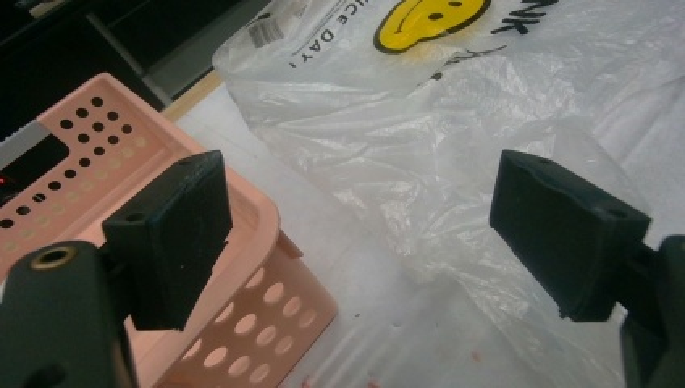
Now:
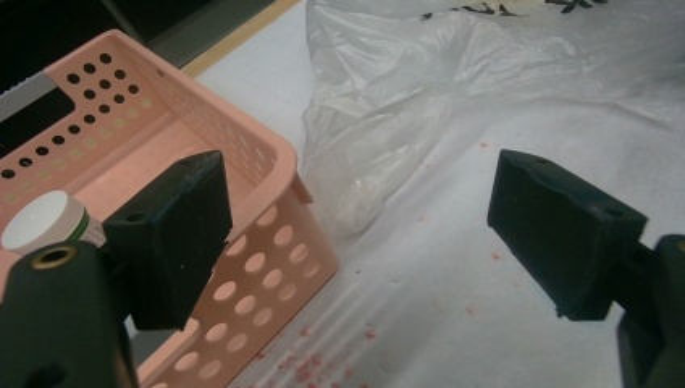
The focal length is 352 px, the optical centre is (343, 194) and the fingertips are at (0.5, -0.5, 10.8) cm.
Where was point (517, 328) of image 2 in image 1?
[525, 376]
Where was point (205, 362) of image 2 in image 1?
out of view
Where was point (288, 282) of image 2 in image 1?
[283, 335]
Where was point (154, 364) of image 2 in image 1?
out of view
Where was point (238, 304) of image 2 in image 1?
[231, 367]
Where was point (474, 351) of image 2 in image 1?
out of view
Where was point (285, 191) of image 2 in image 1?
[271, 250]
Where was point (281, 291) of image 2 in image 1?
[277, 346]
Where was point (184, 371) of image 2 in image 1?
out of view
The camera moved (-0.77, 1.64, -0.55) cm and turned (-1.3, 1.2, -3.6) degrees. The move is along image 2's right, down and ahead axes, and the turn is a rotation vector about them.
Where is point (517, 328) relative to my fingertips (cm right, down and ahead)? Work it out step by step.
Match in image 1: (525, 376)
Lens distortion: small
Corrected for the turn = (525, 376) rotated by (1.3, -1.2, 3.6) degrees = (502, 375)
Parallax in y = 375 - 328 = 47 px
Pixels from centre = 375 - 194 = 181 px
Depth = (focal length * move down - pixels from centre * move ahead) / parallax = (352 * 1.64 - 181 * (-0.55)) / 47 = (577.28 - (-99.55)) / 47 = 676.83 / 47 = 14.4 cm
Right of the camera = (x - centre x) * depth / focal length = (517 - 343) * 14.4 / 352 = 7.1 cm
Down from the camera = (y - centre y) * depth / focal length = (328 - 194) * 14.4 / 352 = 5.5 cm
Offset = (right, down, depth) - fingertips = (7.1, 5.5, 14.4) - (0.5, -0.5, 10.8) = (6.6, 6.0, 3.6) cm
Between the fingers? no
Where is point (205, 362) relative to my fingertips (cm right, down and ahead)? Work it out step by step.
Match in image 1: out of view, so can't triangulate
Depth ~ 14.4 cm
Right of the camera = (x - centre x) * depth / focal length = (205 - 343) * 14.4 / 352 = -5.6 cm
Down from the camera = (y - centre y) * depth / focal length = (362 - 194) * 14.4 / 352 = 6.9 cm
Offset = (right, down, depth) - fingertips = (-5.6, 6.9, 14.4) - (0.5, -0.5, 10.8) = (-6.1, 7.4, 3.6) cm
Between the fingers? no
